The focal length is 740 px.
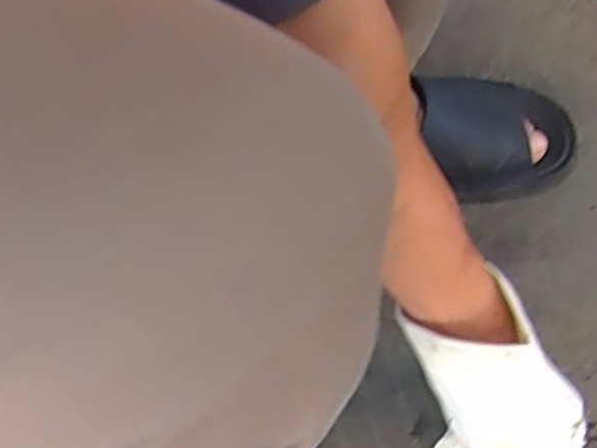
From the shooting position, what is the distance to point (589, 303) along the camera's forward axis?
1.683ft

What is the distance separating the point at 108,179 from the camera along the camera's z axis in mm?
193

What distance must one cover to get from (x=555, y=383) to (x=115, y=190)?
326 mm

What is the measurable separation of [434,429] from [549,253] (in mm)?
165

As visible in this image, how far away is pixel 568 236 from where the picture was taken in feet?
1.81

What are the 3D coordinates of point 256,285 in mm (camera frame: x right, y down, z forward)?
(-9, 16, 196)

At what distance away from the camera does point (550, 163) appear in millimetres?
570

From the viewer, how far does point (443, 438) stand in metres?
0.46

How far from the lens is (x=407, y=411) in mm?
500

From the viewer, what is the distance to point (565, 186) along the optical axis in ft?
1.88

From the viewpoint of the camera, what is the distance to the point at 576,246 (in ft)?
1.79

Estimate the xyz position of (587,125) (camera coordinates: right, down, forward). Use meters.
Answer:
(0.244, -0.084, 0.603)

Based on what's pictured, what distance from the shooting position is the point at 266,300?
196 mm

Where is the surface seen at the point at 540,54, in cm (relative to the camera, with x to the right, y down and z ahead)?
(22.1, -15.4, 66.3)

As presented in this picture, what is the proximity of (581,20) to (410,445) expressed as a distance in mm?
425
